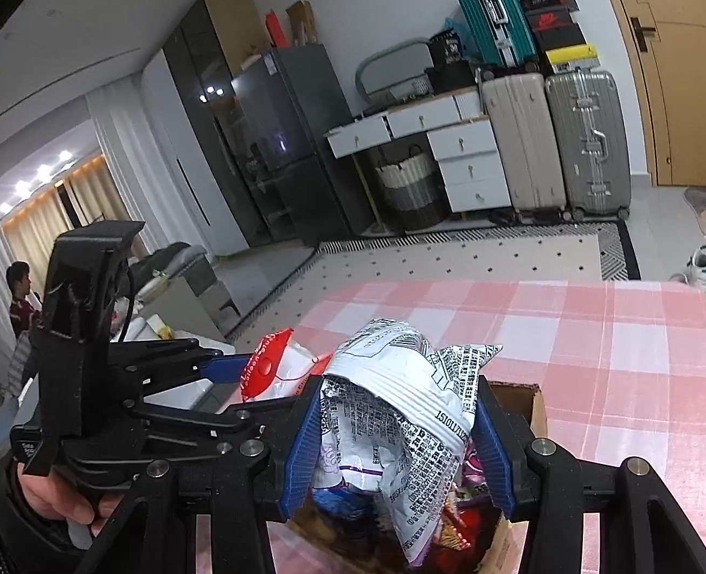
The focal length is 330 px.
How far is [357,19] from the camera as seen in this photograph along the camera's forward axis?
1.91m

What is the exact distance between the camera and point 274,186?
2.82 meters

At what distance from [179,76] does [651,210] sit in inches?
158.47

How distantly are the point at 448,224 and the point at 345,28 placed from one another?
1.75 meters

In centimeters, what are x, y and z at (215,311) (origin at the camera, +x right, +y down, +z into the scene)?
(-88.8, 14.5, 200.8)

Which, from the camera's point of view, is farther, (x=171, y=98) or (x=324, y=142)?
(x=171, y=98)

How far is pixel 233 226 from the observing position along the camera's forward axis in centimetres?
339.1

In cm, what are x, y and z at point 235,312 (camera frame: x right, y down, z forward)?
(-80.6, 16.4, 217.3)

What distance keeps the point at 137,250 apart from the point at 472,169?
359.4cm

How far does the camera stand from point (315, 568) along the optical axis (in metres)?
0.24

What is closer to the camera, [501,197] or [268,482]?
[268,482]

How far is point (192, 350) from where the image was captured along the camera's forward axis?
19.3 centimetres

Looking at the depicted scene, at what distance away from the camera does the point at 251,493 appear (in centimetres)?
6.2

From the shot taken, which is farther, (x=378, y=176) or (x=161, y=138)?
(x=161, y=138)

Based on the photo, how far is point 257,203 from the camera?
3.08 metres

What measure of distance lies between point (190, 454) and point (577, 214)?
6.310ft

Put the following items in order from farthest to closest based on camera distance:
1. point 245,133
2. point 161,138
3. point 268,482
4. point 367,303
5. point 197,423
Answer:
1. point 161,138
2. point 245,133
3. point 367,303
4. point 197,423
5. point 268,482

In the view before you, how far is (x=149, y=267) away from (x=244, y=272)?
1213mm

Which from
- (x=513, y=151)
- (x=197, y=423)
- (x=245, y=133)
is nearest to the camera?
(x=197, y=423)

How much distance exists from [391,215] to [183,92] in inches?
98.64

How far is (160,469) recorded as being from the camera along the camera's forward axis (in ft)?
0.22

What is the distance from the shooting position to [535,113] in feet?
4.33

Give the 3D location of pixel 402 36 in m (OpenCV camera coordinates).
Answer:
(0.279, -1.769, 1.830)
